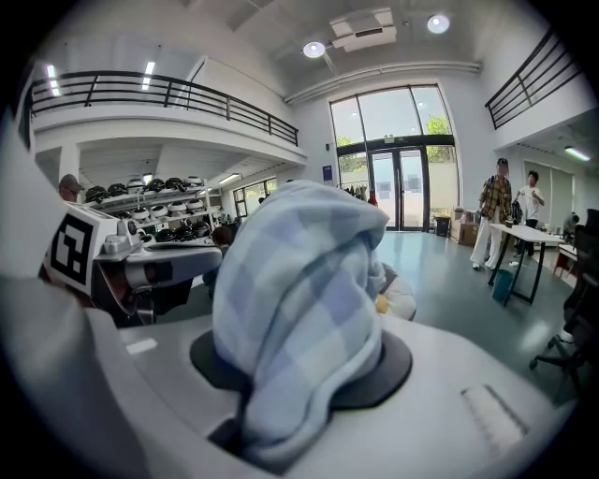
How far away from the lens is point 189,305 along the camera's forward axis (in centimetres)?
120.6

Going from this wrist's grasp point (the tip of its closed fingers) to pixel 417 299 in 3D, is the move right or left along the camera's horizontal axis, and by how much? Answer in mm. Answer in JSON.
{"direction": "right", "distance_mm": 1238}

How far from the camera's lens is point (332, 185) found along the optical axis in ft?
13.263

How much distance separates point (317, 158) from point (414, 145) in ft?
9.173

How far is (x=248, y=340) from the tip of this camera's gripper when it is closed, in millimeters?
44

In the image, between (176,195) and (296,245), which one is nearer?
(296,245)

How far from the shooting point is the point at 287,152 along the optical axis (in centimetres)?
347.9

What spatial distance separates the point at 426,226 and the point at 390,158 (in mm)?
2128

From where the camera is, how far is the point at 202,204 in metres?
2.031

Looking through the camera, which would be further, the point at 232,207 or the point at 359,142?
the point at 232,207

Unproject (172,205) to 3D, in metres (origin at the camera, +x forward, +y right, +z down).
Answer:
(1.688, -1.976, -0.484)

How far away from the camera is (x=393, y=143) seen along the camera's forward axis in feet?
9.892

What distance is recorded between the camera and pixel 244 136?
234.0cm

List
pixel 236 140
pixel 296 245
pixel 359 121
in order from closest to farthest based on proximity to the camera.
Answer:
pixel 296 245 < pixel 236 140 < pixel 359 121

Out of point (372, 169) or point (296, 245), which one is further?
point (372, 169)

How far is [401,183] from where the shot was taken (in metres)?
3.255

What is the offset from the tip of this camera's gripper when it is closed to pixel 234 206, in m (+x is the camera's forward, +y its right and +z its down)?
(6.319, -3.278, -1.552)

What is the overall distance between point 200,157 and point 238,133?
1.282 m

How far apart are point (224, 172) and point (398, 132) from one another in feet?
16.999

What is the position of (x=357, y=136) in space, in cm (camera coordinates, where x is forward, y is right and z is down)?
(346.5, 165.1, -296.5)

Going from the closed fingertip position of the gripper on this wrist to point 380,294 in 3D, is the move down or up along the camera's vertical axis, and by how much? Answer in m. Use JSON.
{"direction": "down", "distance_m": 0.453}

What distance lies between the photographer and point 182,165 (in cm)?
268.2

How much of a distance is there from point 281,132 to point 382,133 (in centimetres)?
288.7

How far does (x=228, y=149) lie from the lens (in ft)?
7.437

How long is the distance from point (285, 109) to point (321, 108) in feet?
3.734

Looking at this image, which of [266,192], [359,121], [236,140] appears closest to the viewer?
[236,140]

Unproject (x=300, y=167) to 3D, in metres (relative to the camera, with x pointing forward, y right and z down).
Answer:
(4.423, -0.028, -2.303)
